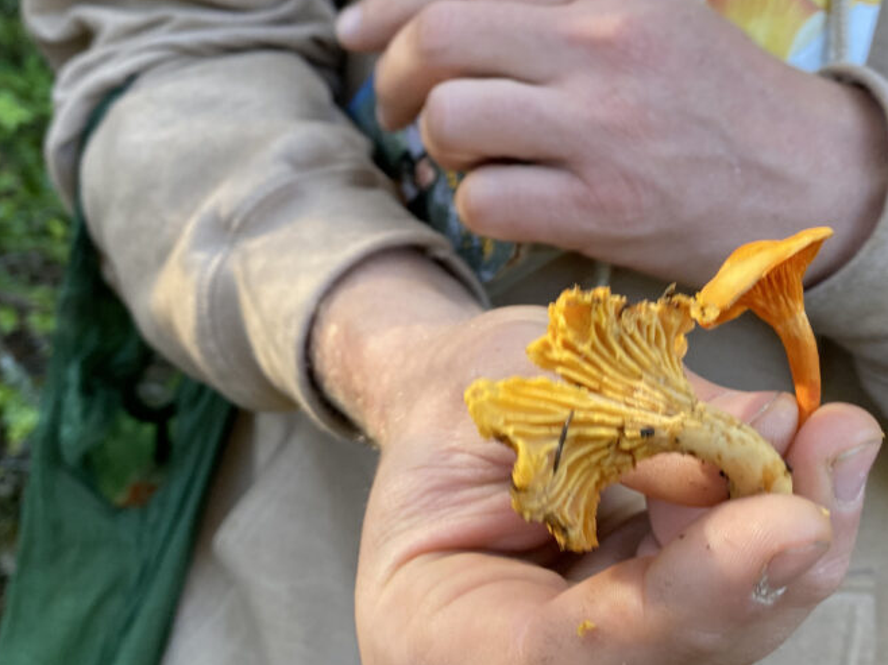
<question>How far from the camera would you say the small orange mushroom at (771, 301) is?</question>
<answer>Depth: 26 cm.</answer>
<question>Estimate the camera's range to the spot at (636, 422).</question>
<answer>Approximately 24 cm.</answer>
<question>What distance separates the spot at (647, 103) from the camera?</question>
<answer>33 cm or so.</answer>
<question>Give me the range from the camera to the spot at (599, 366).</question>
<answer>Close to 25 cm.</answer>
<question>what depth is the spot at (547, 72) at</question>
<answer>Depth: 33 cm.</answer>
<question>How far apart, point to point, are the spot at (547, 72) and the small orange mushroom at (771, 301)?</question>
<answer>Estimated: 11 cm.</answer>
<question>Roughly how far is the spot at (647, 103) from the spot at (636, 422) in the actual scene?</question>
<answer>Somewhere around 12 cm.</answer>
